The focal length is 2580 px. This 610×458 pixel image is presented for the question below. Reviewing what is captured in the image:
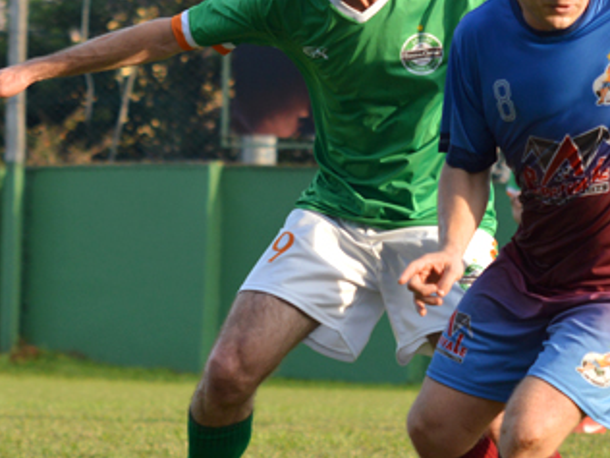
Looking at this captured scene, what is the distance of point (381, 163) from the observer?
8.10 meters

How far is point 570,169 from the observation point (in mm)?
6572

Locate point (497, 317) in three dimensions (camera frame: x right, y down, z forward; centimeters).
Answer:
(50, 23, 670)

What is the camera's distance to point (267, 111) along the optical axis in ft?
90.2

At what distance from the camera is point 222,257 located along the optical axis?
29.2 meters

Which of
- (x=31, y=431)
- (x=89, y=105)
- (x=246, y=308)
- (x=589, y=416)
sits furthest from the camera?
(x=89, y=105)

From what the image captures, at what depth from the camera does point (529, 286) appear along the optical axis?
6.72m

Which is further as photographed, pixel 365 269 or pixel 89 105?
pixel 89 105

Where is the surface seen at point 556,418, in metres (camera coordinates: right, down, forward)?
(0.60, 0.45, 6.15)

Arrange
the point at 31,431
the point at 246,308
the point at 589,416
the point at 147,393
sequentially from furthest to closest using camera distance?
1. the point at 147,393
2. the point at 31,431
3. the point at 246,308
4. the point at 589,416

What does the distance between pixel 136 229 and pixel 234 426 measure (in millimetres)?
22104

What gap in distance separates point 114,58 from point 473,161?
4.70 ft

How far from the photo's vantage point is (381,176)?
26.6 ft

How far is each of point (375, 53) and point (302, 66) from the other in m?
0.45

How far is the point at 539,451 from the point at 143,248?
2354cm

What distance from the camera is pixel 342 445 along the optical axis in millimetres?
15340

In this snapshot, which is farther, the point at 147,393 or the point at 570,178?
the point at 147,393

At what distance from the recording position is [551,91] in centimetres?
650

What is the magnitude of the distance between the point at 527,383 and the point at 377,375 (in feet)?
72.6

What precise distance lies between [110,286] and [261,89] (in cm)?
376

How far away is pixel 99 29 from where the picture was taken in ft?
124

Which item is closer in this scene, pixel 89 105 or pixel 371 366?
pixel 371 366

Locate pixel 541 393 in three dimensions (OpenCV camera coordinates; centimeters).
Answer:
(57, 39, 618)
